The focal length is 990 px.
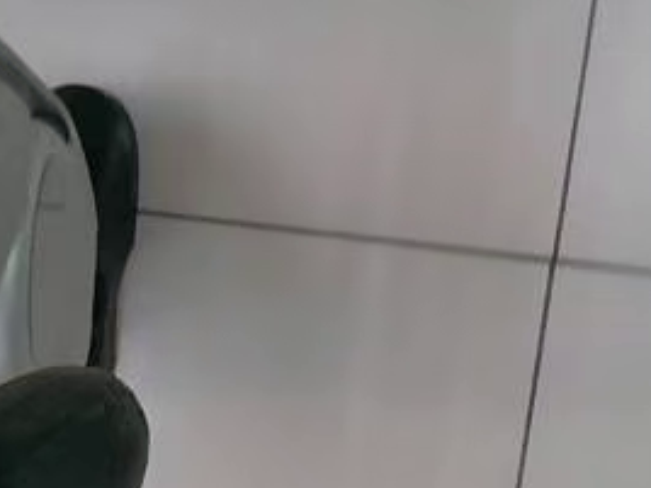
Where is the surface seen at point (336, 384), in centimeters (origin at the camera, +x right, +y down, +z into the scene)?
(0.7, 8.8, 60.6)

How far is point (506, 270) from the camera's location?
1.987 feet

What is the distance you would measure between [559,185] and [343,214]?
5.28 inches

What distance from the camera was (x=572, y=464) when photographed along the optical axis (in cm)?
62.5

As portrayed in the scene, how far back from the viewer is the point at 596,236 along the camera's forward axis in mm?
604

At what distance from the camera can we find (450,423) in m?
0.615

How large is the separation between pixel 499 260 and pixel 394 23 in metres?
0.157

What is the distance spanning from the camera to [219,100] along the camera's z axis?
1.897 ft

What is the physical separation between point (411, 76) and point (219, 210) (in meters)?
0.139

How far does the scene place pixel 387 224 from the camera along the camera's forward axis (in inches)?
23.41

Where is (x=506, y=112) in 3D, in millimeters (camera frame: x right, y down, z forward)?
(109, -79, 594)

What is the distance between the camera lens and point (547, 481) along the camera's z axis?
625mm

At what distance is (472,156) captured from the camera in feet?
1.952

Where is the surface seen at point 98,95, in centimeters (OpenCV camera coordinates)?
(-12.9, -8.4, 56.4)

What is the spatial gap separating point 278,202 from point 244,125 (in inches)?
1.96

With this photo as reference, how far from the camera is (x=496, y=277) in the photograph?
60.6cm
